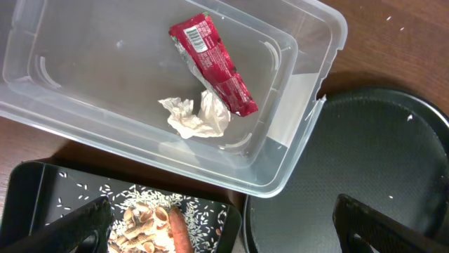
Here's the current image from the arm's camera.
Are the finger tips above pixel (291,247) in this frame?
yes
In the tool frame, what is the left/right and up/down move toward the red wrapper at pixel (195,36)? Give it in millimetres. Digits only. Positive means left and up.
(+35, +50)
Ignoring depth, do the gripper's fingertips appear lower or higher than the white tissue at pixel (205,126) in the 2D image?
lower
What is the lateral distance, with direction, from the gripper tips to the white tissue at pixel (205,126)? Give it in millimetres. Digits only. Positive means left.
+23
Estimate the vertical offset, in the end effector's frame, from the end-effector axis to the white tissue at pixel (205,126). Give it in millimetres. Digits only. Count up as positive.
-47
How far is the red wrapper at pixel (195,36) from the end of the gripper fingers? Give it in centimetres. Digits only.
22.8
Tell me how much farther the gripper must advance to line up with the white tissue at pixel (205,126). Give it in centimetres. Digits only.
17.5
